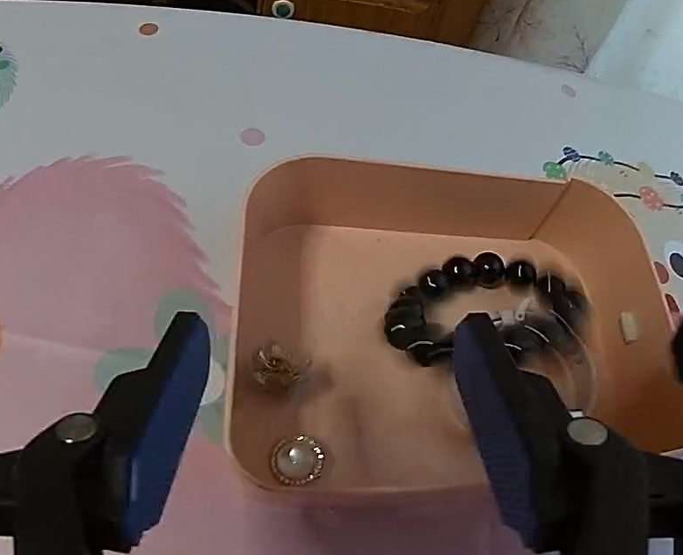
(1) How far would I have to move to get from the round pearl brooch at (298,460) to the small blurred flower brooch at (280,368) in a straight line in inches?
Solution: Looks like 1.4 inches.
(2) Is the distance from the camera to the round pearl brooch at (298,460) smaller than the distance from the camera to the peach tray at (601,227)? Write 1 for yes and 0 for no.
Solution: 1
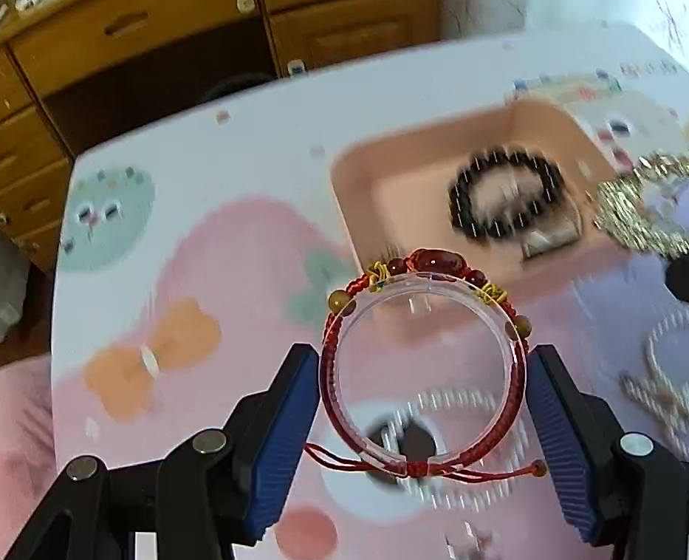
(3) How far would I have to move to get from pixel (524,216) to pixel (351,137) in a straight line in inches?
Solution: Looks like 6.5 inches.
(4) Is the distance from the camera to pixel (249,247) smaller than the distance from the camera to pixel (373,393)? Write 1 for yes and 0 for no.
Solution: 0
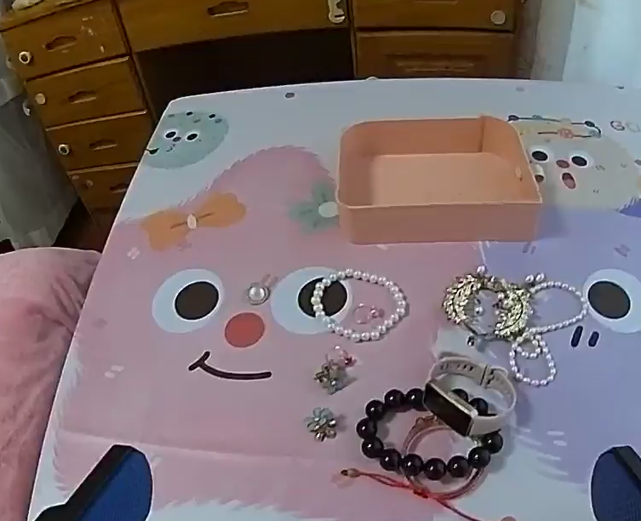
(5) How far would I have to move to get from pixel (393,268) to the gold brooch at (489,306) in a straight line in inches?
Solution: Looks like 3.5 inches.
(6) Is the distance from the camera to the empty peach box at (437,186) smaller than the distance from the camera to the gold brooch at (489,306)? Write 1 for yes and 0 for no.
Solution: 0
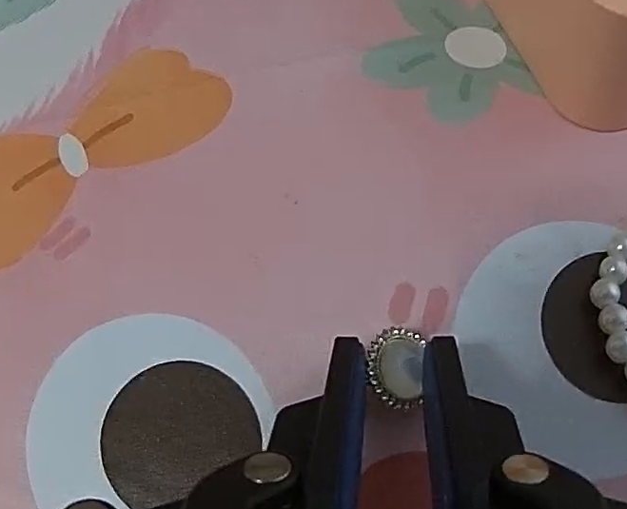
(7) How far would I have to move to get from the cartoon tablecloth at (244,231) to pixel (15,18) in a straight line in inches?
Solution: Looks like 6.6 inches.
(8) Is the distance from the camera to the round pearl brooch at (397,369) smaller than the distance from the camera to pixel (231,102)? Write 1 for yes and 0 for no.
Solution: 1
